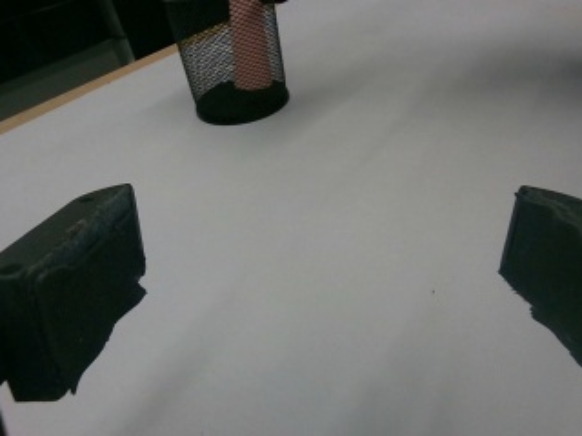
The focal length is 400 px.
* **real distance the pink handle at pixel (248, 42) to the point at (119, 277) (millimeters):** 255
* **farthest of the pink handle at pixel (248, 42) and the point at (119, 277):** pink handle at pixel (248, 42)
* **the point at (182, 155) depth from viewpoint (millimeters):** 298
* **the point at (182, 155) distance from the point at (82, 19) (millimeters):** 1699
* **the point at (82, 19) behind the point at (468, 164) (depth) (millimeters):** 1362
